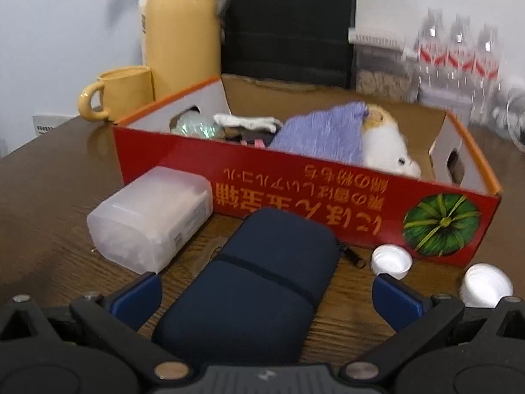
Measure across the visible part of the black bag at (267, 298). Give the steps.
Physical size ~ 6.5 cm
Endpoints: (202, 271), (313, 317)
Apparent size = sqrt((313 - 202)**2 + (317 - 271)**2) = 120 px
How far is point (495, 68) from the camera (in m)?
0.497
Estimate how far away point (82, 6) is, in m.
0.765
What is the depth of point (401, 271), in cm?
21.4
